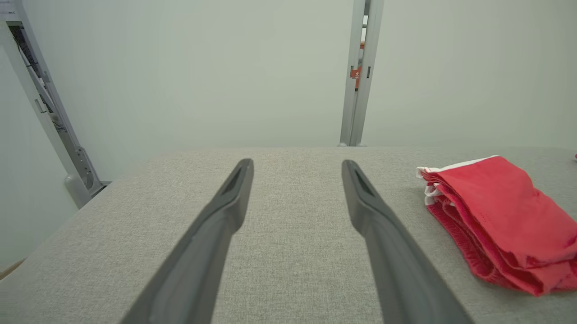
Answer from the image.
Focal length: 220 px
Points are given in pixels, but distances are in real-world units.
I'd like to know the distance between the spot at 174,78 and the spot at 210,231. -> About 75.3 cm, straight-line.
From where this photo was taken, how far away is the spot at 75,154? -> Estimated at 80.5 cm.
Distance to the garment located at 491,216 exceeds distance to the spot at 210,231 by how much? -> Around 14.6 cm, I think.
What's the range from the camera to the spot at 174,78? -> 68.9 cm.
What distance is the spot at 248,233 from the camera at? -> Around 26.2 cm.
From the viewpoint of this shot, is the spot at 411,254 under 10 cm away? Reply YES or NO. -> YES
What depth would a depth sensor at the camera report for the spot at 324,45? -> The camera is 64.3 cm from the spot at 324,45.
